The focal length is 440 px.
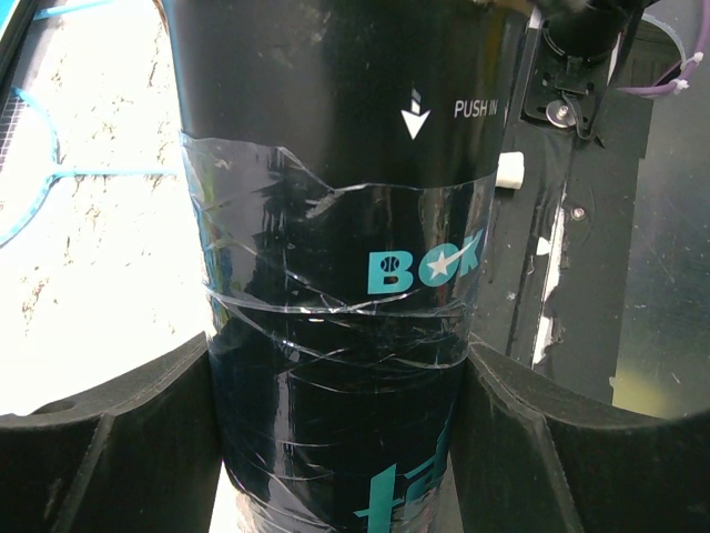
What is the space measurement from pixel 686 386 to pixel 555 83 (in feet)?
0.91

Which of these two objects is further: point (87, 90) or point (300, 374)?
point (87, 90)

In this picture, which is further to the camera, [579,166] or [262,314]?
[579,166]

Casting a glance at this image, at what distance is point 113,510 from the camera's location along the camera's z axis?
0.07 m

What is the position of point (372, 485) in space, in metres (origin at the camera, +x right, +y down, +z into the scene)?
(0.003, 0.046, 0.093)

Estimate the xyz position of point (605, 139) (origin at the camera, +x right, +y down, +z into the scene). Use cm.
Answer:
(22.4, -12.0, 39.0)

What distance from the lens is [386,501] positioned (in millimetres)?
96

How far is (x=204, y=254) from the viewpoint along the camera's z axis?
8.2 cm

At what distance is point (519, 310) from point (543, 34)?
10.46 inches

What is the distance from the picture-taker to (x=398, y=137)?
0.06 m

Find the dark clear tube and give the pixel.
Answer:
(333, 222)

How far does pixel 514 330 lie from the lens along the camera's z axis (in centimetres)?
34.4

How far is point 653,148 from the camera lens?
387 mm

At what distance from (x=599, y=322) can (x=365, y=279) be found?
334mm

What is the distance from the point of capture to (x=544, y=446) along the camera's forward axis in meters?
0.06

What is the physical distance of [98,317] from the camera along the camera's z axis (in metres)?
0.35

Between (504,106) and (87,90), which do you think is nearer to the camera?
(504,106)

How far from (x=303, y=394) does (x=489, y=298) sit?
0.29 meters
